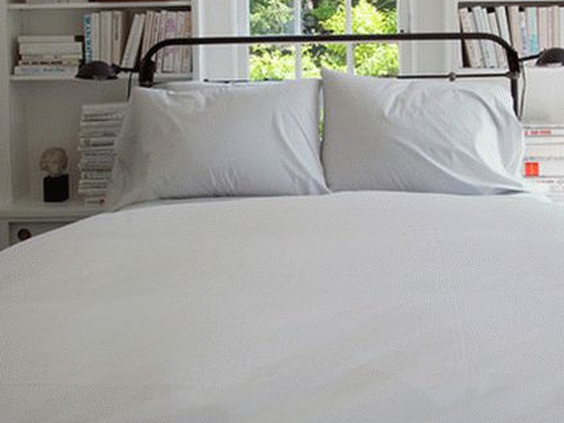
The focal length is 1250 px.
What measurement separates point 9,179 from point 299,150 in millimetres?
1578

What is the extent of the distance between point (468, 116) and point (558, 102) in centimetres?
132

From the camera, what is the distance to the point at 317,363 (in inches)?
71.8

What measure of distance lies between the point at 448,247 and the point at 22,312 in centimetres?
90

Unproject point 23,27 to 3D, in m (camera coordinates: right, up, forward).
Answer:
(-1.00, 0.72, 4.90)

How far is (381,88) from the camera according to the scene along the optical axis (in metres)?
3.75

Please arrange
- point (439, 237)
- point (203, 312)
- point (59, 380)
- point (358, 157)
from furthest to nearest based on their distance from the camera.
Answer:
point (358, 157)
point (439, 237)
point (203, 312)
point (59, 380)

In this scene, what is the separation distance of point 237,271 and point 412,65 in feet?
8.53

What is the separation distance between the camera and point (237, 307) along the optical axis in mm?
2152

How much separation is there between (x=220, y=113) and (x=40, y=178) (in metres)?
1.48

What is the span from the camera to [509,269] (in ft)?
7.79

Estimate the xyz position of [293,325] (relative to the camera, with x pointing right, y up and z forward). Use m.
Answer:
(0.02, -0.18, 2.03)

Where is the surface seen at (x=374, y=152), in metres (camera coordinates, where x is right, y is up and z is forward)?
(0.27, 0.17, 3.62)

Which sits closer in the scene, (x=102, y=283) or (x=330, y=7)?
(x=102, y=283)

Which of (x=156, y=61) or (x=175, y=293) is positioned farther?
(x=156, y=61)

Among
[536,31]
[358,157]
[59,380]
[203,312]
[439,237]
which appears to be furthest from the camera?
[536,31]

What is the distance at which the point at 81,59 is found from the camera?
4.73 m

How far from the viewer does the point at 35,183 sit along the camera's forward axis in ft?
16.2

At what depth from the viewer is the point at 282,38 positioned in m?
4.25

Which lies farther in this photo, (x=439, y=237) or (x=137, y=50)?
(x=137, y=50)

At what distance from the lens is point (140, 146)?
378cm

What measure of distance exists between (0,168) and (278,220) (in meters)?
2.09

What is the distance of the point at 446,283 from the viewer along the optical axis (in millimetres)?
2277
